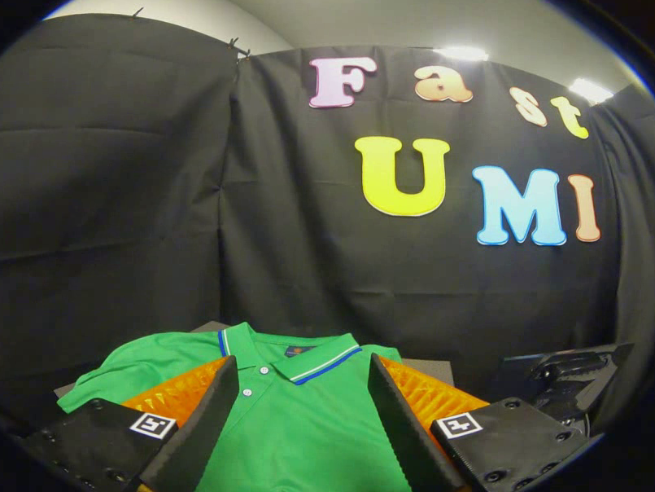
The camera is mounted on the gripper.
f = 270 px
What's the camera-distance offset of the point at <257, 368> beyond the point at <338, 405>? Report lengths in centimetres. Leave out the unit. 5.3
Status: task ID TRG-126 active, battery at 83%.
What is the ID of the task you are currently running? TRG-126
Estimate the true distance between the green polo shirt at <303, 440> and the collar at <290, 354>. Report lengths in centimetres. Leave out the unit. 15.1
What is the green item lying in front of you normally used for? It is worn on the upper body as clothing.
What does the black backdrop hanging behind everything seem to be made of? Fabric
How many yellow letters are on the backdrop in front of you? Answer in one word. Two
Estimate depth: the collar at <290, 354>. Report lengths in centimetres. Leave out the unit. 30.2
